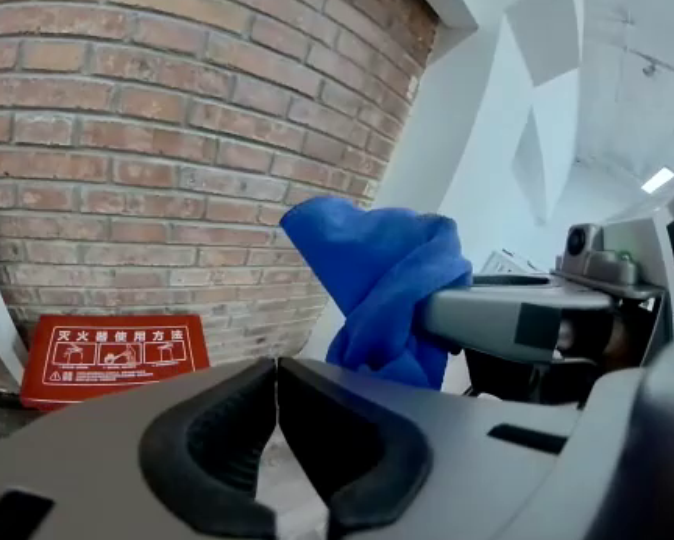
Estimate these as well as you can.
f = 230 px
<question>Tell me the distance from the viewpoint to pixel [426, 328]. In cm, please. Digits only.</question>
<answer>13.0</answer>
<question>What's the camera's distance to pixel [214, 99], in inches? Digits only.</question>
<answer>12.1</answer>
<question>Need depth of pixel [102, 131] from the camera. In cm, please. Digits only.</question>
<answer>21.7</answer>
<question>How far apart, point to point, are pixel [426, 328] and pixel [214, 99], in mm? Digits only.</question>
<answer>449</answer>
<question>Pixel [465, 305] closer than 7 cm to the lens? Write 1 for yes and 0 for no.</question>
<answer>0</answer>
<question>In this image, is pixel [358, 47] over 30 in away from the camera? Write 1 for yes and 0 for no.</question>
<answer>0</answer>
